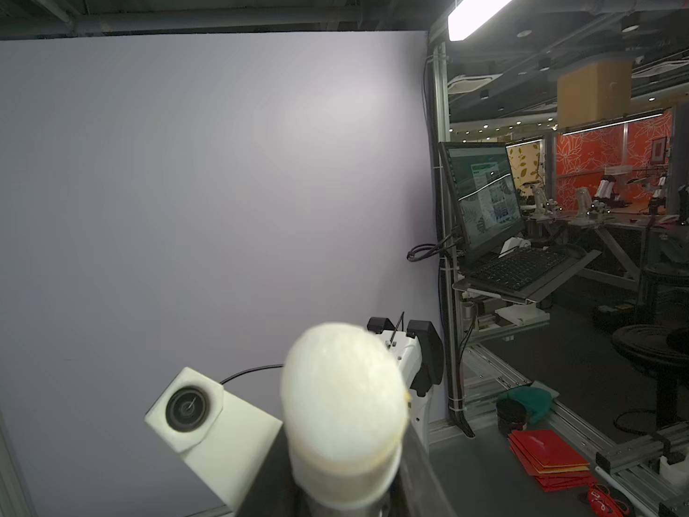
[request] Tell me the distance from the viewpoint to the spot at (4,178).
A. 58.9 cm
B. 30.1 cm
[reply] A
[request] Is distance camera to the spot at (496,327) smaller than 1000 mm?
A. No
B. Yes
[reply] A
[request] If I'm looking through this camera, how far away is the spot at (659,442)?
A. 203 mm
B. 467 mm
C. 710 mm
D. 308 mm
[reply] C
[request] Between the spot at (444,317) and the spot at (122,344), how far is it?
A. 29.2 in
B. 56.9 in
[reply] A
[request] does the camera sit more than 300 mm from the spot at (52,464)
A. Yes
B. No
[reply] A
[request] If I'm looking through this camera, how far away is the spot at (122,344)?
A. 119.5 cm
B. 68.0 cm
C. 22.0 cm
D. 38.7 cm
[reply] B
